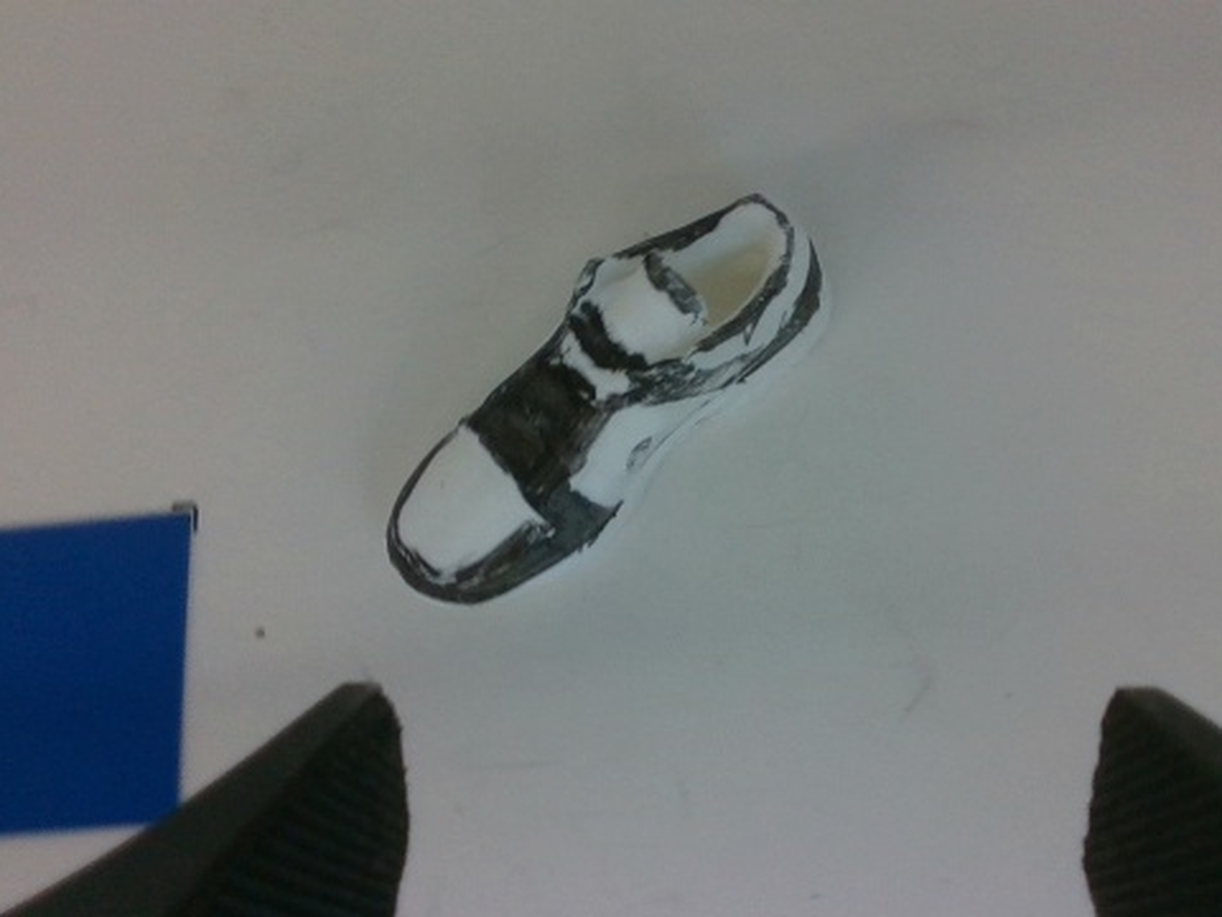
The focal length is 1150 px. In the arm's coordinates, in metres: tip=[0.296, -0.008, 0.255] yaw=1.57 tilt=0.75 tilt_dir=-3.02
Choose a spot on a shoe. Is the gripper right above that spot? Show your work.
Shoe: pixel (609, 396)
Going straight down, the gripper lands at: (801, 880)
Offset right in the image ≈ -0.046 m
Offset up in the image ≈ 0.126 m
Image right, in the arm's axes = (cos(yaw), sin(yaw)) = (cos(1.57), sin(1.57)) = (0.001, 1.000)
Image up, in the arm's axes = (-sin(yaw), cos(yaw)) = (-1.000, 0.001)
Move = offset right × image right + offset up × image up = -0.046 × (0.001, 1.000) + 0.126 × (-1.000, 0.001) = (-0.126, -0.046) m
Goal = tip + move = (0.296, -0.008) + (-0.126, -0.046) = (0.170, -0.054) m
Distance to move = √((-0.126)² + (-0.046)²) = 0.134 m
Lined up (within 0.02 m)? 0.134 ≥ 0.02, so no
